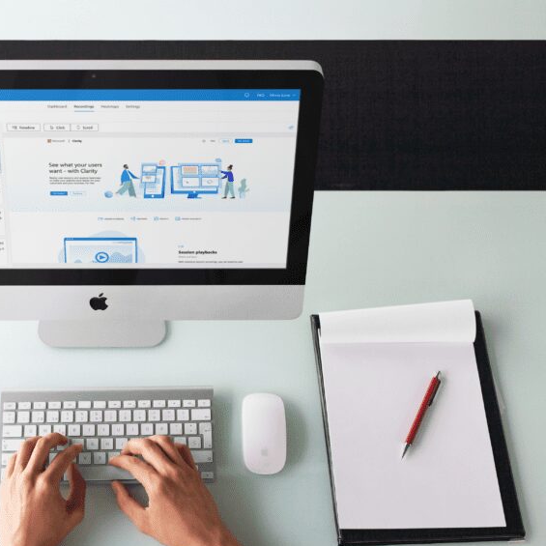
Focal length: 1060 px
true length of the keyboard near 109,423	0.28 m
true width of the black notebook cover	0.23 m
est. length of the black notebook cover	0.34 m
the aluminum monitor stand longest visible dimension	0.18 m
